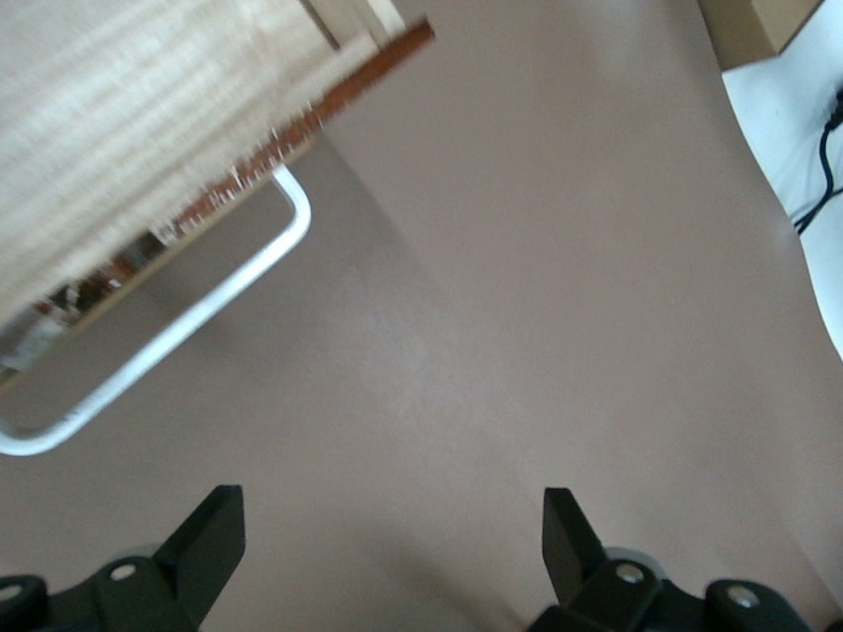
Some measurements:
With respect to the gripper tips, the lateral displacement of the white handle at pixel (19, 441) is 15.5 cm to the left.
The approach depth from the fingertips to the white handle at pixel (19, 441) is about 4.2 cm.
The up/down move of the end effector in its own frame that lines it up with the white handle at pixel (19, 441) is 1.0 cm up.
